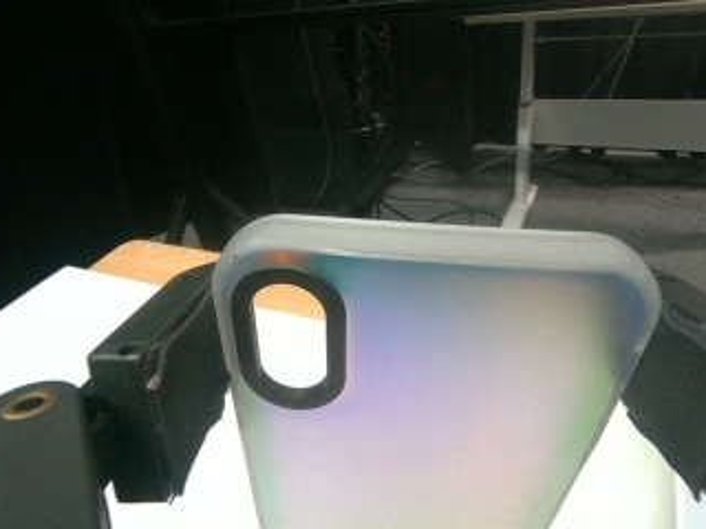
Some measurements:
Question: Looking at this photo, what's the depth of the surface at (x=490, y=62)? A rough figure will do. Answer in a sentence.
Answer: The scene depth at the surface at (x=490, y=62) is 177cm.

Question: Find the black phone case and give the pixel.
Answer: I don't see any black phone case in this image.

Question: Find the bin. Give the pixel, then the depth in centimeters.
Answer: I can't tell, because I don't see any bin.

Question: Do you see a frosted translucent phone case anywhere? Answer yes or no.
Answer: yes

